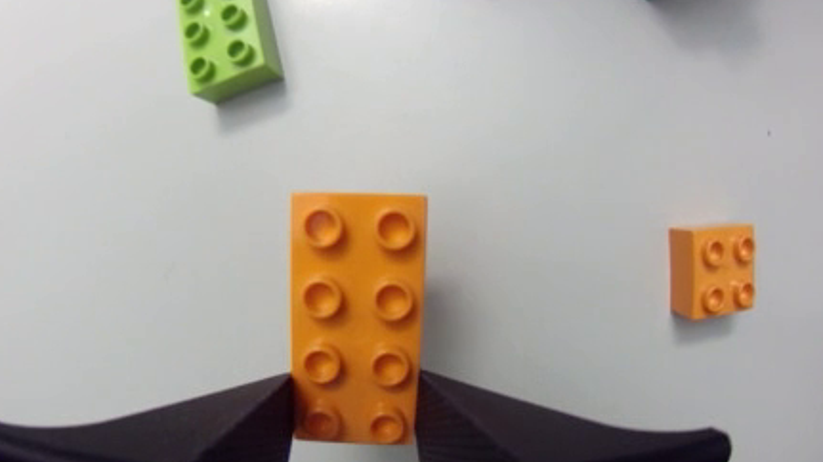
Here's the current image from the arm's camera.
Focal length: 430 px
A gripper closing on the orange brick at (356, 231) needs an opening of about 3.0 cm.
